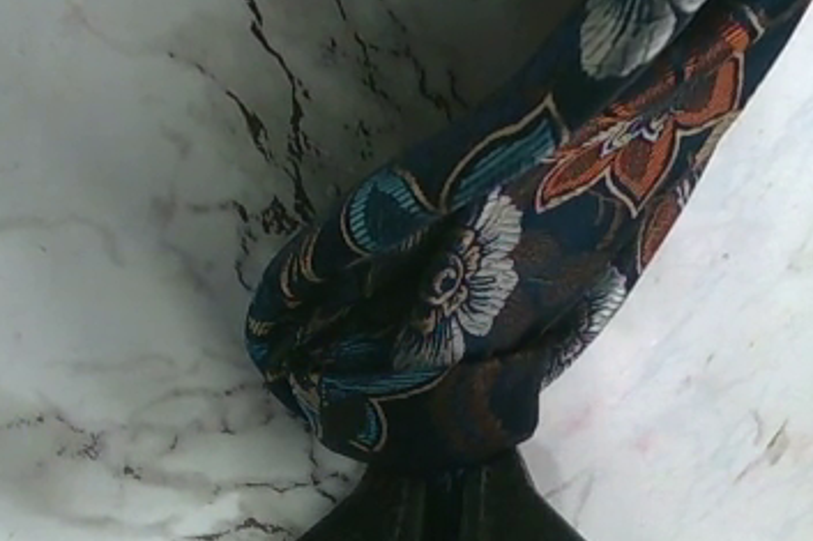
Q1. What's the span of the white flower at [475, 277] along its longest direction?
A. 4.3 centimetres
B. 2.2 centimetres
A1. B

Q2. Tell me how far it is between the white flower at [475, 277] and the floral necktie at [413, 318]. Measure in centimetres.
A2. 0.9 centimetres

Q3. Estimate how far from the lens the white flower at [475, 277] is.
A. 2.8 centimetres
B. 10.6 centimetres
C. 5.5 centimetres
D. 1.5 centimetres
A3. B

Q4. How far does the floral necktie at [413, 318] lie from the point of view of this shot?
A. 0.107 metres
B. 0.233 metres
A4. A

